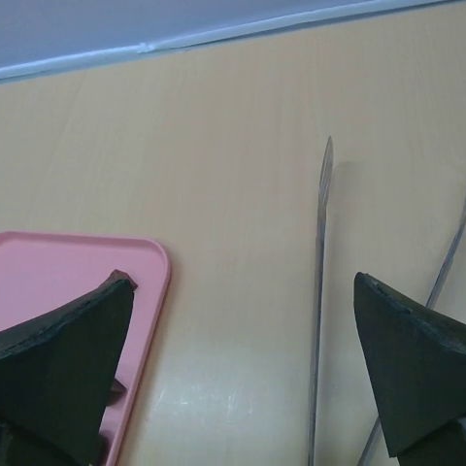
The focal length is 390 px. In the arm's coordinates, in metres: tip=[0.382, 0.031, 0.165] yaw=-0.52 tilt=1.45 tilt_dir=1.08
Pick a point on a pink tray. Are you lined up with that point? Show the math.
Pink tray: at (57, 267)
Where the gripper would land if it went straight down: (296, 367)
Offset right in the picture ≈ -0.215 m
Offset up in the picture ≈ 0.103 m
Picture right, in the arm's axes = (cos(yaw), sin(yaw)) = (cos(-0.52), sin(-0.52)) = (0.868, -0.497)
Picture up, in the arm's axes = (-sin(yaw), cos(yaw)) = (0.497, 0.868)
Move = offset right × picture right + offset up × picture up = -0.215 × (0.868, -0.497) + 0.103 × (0.497, 0.868) = (-0.135, 0.196) m
Target = tip + move = (0.382, 0.031) + (-0.135, 0.196) = (0.247, 0.227) m
Length of the move = √((-0.135)² + 0.196²) = 0.238 m
Lined up (within 0.02 m)? 0.238 ≥ 0.02, so no
